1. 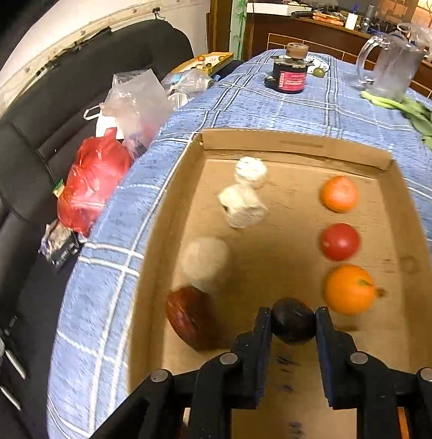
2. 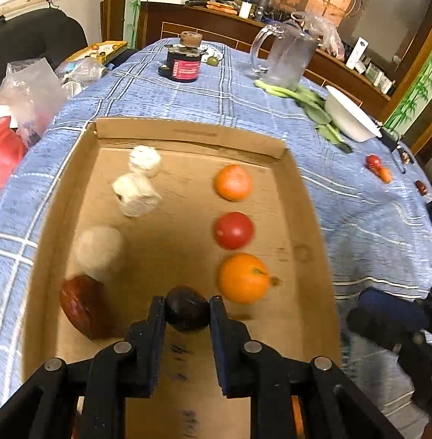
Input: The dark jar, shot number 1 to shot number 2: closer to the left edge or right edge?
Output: left edge
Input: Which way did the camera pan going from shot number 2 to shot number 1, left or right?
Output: left
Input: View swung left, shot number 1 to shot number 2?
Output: no
